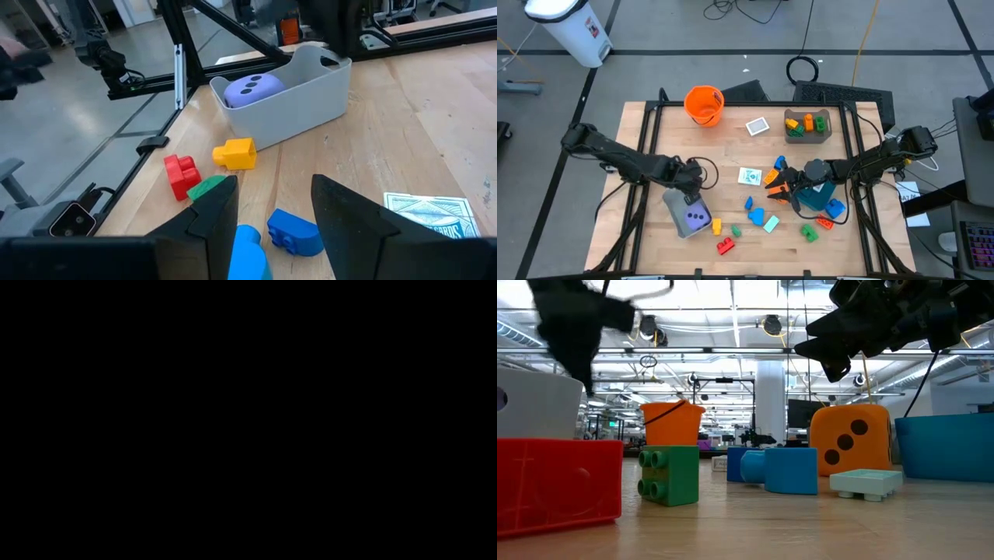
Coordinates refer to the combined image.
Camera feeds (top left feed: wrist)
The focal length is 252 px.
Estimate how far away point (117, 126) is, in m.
2.474
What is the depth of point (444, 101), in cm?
35.8
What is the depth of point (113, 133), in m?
2.368
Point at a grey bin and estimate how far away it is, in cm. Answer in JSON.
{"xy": [304, 87], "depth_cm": 33.2}
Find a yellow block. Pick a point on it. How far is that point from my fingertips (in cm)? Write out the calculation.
Where the fingertips would meet: pixel (273, 183), depth ≈ 10.9 cm
Yellow block: pixel (234, 153), depth ≈ 33.7 cm
Forward = object depth − fingertip depth = 33.7 − 10.9 = 22.8 cm
Right of the fingertips ≈ -3.0 cm
Down from the fingertips ≈ -0.3 cm
Distance = √(forward² + right² + down²) = √(22.8² + (-3.0)² + (-0.3)²) = 23.0 cm
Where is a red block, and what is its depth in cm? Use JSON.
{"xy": [180, 175], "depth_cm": 32.2}
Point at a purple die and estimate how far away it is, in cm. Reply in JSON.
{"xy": [250, 89], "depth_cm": 35.1}
